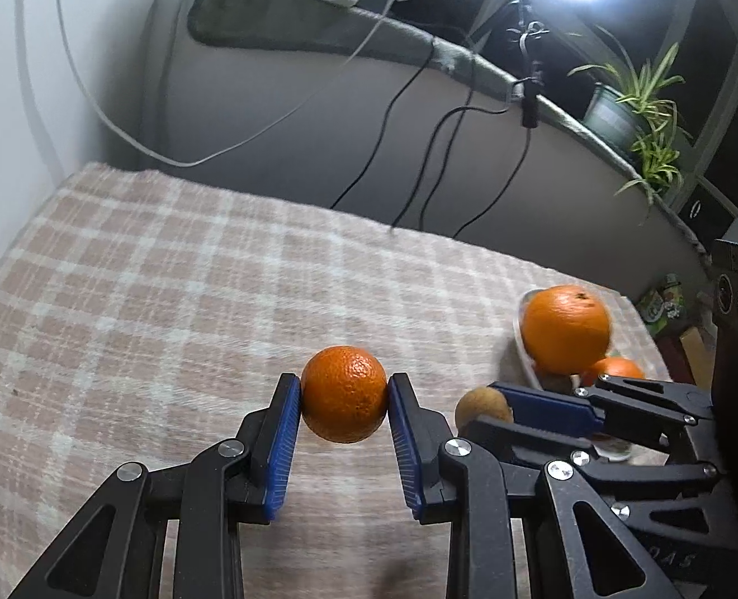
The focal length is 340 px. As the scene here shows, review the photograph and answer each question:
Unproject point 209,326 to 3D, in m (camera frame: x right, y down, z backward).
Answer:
(-0.095, 0.016, -0.189)

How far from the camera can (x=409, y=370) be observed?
0.225 metres

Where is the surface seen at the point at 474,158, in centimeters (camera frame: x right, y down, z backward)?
(15.5, -20.0, -45.0)

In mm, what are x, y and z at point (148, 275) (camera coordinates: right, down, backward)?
(-145, -16, -193)

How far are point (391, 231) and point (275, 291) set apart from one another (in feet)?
0.500

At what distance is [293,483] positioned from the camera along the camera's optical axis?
0.485 feet

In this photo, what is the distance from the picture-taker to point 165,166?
0.383 m

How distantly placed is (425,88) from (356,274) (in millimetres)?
272

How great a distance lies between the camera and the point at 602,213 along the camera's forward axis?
54.0cm

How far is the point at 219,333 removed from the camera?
0.620ft

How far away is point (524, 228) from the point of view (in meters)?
0.549

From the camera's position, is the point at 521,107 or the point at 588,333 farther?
the point at 521,107

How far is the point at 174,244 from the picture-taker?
0.718 ft

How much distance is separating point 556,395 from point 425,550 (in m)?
0.102

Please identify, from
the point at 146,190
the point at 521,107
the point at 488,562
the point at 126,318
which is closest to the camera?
the point at 488,562

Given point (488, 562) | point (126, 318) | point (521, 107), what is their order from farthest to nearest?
point (521, 107), point (126, 318), point (488, 562)

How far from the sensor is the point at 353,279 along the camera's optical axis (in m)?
0.265

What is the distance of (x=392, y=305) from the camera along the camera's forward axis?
0.263 metres

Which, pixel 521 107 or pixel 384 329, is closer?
pixel 384 329

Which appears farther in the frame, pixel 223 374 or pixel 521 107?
pixel 521 107

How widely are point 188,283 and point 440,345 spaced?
0.604 ft

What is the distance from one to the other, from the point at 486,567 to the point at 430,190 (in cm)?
48.7

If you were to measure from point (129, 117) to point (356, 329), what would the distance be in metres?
0.386
